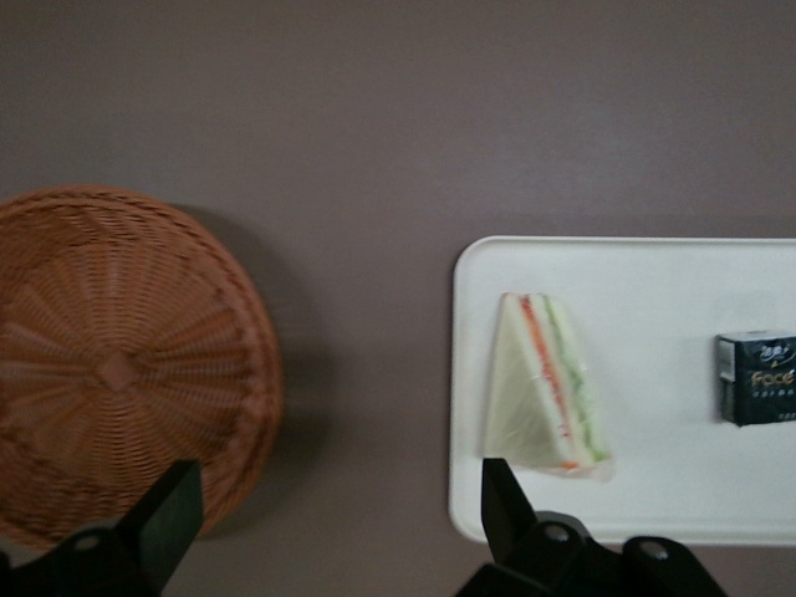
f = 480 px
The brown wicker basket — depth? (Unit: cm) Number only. 40.1
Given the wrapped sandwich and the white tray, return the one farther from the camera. white tray
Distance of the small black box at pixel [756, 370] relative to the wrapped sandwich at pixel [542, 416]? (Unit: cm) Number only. 18.4
